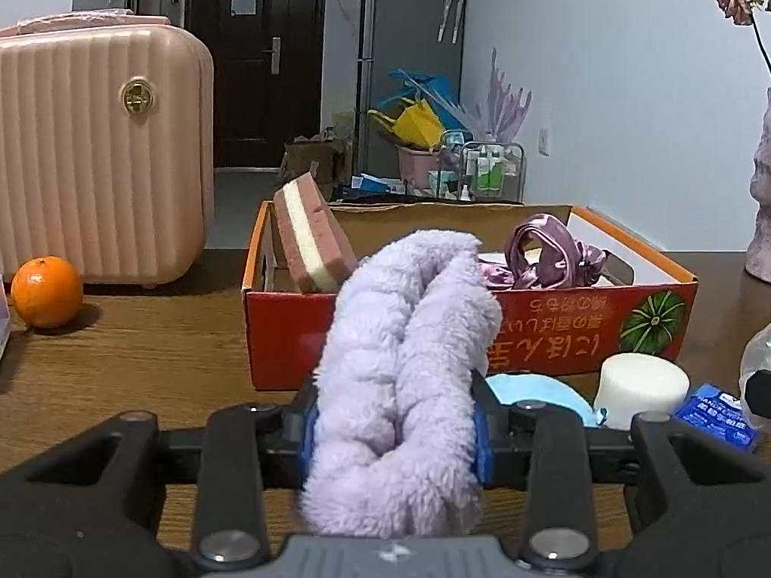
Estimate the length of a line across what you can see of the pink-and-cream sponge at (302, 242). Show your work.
Physical size: about 3.9 cm
Edges: (283, 253), (338, 223)
Apparent size = sqrt((338 - 283)^2 + (253 - 223)^2) = 63 px
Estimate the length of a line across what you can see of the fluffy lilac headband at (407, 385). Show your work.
Physical size: about 3.6 cm
Edges: (314, 374), (471, 393)
Apparent size = sqrt((471 - 314)^2 + (393 - 374)^2) = 158 px
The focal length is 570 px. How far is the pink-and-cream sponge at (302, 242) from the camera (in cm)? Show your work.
Distance from the camera = focal length * physical size / apparent size = 570 * 3.9 / 63 = 35.3 cm
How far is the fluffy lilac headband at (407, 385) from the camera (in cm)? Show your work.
Distance from the camera = focal length * physical size / apparent size = 570 * 3.6 / 158 = 13.0 cm
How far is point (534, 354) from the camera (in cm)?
38.0
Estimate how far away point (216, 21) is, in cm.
437.3
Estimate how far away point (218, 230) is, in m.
3.168
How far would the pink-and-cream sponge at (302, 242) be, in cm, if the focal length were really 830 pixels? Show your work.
Distance from the camera = focal length * physical size / apparent size = 830 * 3.9 / 63 = 51.4 cm
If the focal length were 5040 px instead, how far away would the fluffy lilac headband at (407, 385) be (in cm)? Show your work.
Distance from the camera = focal length * physical size / apparent size = 5040 * 3.6 / 158 = 114.8 cm
